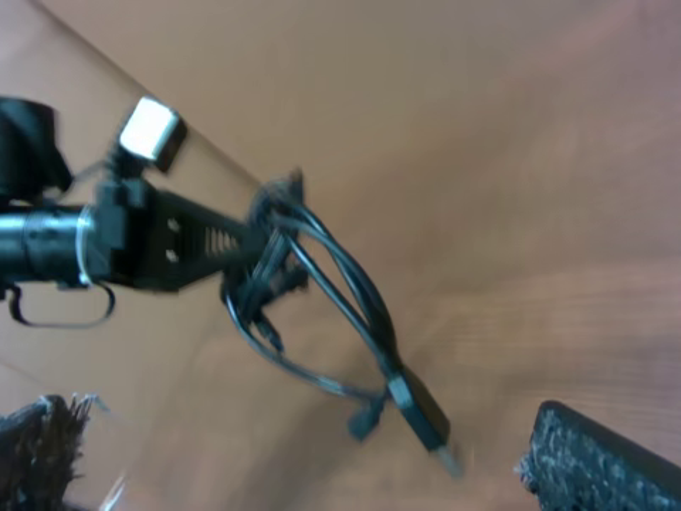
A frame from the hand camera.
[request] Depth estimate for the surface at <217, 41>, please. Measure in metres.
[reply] 0.793
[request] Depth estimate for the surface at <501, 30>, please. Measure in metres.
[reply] 0.590
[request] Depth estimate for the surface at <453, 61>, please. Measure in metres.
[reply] 0.651
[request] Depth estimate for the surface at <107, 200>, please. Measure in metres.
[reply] 0.271
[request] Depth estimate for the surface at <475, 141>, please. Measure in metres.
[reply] 0.541
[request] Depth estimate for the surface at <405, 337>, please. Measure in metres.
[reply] 0.429
